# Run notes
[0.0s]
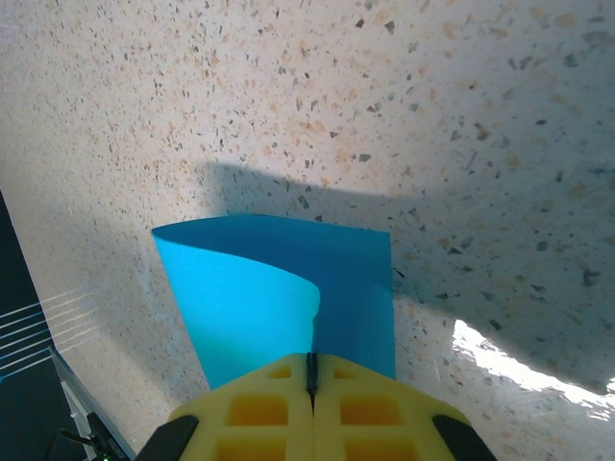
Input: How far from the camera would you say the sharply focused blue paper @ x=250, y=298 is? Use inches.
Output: approximately 5.0 inches
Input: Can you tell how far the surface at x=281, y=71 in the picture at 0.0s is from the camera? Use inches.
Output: approximately 4.4 inches
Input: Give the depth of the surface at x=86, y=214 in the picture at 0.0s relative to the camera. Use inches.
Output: approximately 11.3 inches
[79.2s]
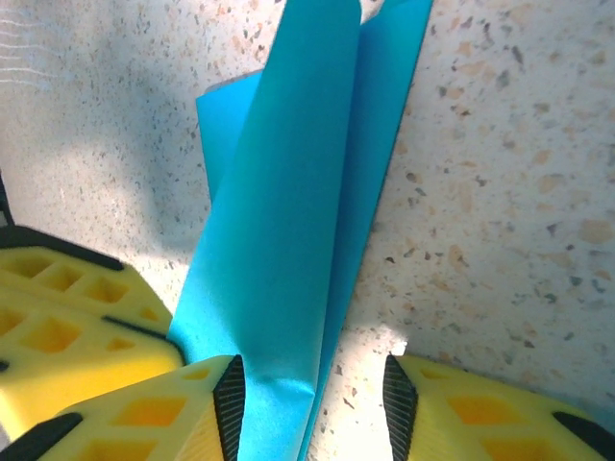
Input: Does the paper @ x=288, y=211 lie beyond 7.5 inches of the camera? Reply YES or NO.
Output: NO
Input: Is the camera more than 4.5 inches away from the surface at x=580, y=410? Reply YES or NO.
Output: NO
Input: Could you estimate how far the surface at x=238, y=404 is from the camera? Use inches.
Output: approximately 3.6 inches
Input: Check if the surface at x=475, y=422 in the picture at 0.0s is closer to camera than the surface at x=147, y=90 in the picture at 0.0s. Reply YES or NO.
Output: YES
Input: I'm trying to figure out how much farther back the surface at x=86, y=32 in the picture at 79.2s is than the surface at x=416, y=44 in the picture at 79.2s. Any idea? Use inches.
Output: approximately 5.0 inches
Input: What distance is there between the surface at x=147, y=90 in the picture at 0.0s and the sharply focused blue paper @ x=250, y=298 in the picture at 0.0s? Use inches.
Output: approximately 4.3 inches
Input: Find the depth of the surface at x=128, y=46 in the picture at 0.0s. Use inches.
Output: approximately 6.6 inches
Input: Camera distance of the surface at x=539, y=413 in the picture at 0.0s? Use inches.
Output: approximately 3.5 inches
